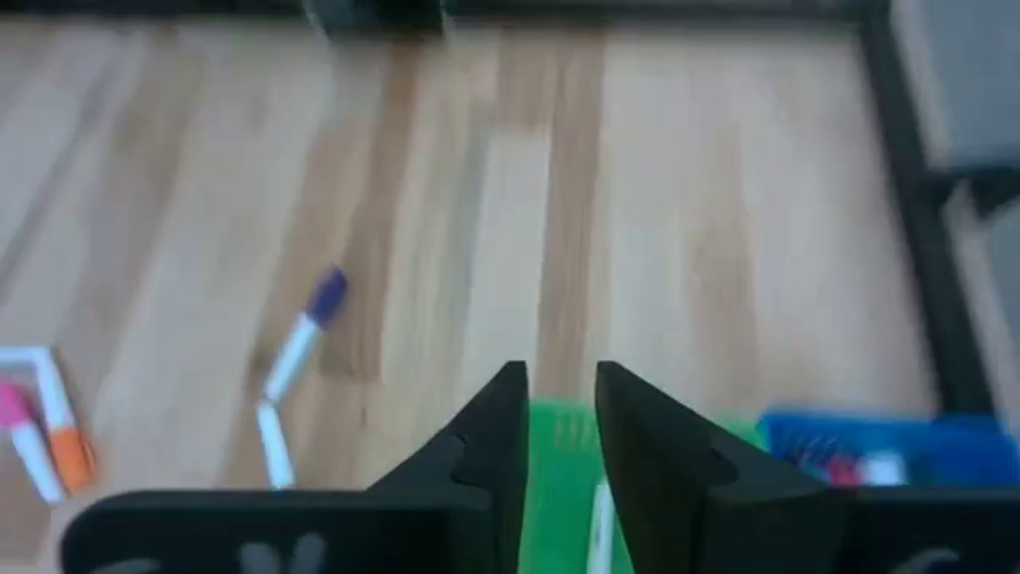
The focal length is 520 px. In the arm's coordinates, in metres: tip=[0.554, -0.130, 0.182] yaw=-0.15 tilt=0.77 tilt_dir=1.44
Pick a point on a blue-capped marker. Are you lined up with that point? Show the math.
Blue-capped marker: pixel (324, 303)
Spot straight below the gripper: (537, 460)
Offset right in the picture ≈ -0.129 m
Offset up in the picture ≈ 0.091 m
Picture right, in the arm's axes = (cos(yaw), sin(yaw)) = (cos(-0.15), sin(-0.15)) = (0.989, -0.149)
Picture up, in the arm's axes = (-sin(yaw), cos(yaw)) = (0.149, 0.989)
Move = offset right × picture right + offset up × picture up = -0.129 × (0.989, -0.149) + 0.091 × (0.149, 0.989) = (-0.114, 0.109) m
Goal = tip + move = (0.554, -0.130) + (-0.114, 0.109) = (0.440, -0.021) m
Length of the move = √((-0.114)² + 0.109²) = 0.158 m
Lined up (within 0.02 m)? 0.158 ≥ 0.02, so no
